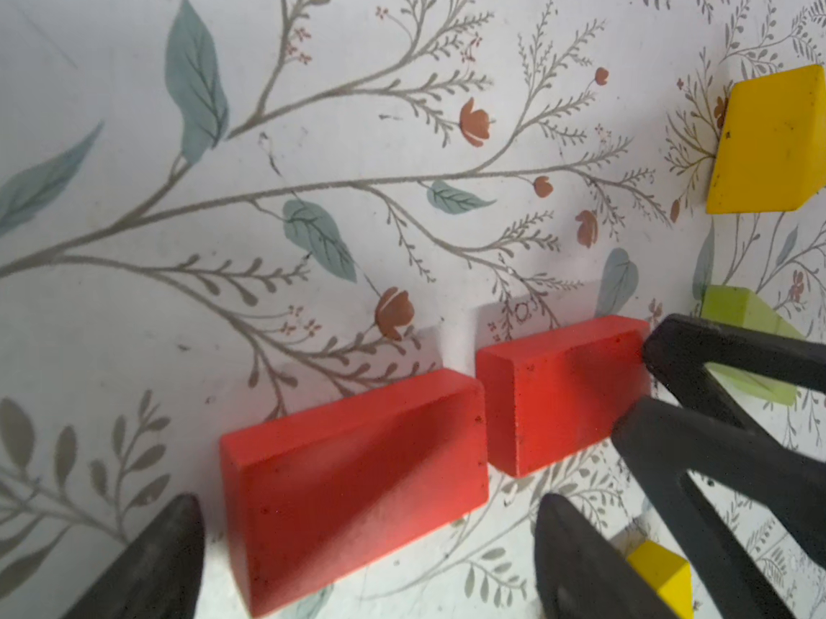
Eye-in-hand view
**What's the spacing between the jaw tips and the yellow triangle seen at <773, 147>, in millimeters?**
186

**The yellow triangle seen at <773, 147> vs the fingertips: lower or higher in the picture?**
higher

